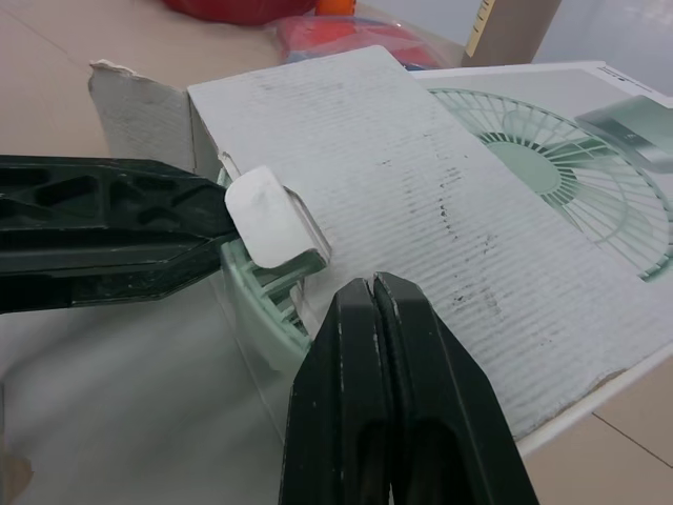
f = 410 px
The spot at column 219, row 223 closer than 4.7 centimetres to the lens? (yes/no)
No
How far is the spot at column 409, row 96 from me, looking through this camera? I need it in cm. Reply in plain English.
Depth: 16.0 centimetres.
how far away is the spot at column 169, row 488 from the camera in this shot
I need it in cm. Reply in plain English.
The spot at column 169, row 488 sits about 13.5 centimetres away.
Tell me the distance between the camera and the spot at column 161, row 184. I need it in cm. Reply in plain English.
Close to 10.1 centimetres.
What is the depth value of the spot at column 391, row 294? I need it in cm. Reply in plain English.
Depth: 8.4 centimetres.
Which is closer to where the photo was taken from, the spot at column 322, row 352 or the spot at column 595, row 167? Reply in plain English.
The spot at column 322, row 352 sits closer.
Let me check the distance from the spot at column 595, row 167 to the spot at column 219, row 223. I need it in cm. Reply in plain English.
That's roughly 13.5 centimetres.
